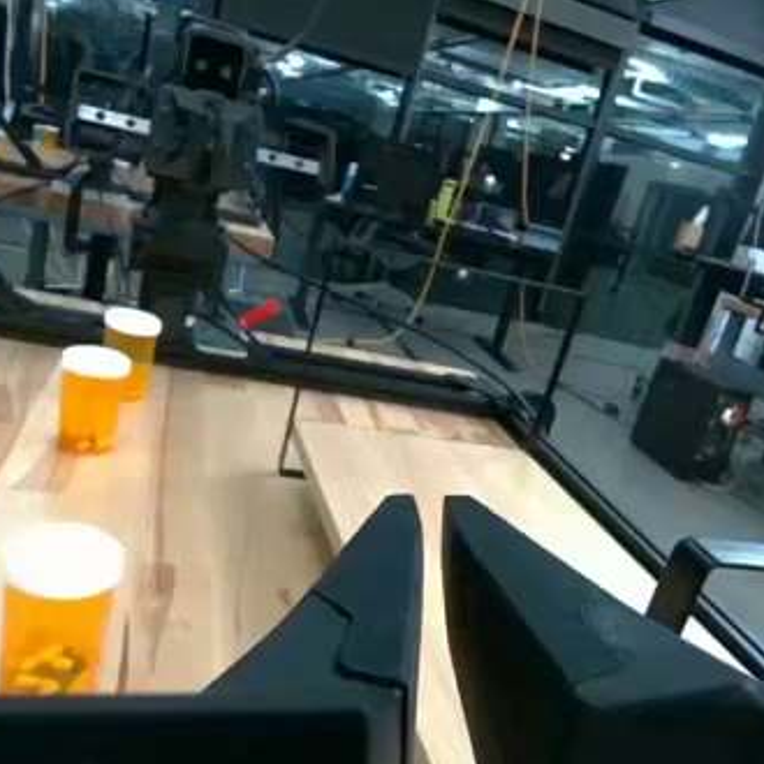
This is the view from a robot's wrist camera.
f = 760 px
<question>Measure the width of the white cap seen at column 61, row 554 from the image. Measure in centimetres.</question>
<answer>4.4 centimetres wide.</answer>
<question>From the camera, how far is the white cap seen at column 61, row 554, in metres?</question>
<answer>Depth: 0.296 metres.</answer>
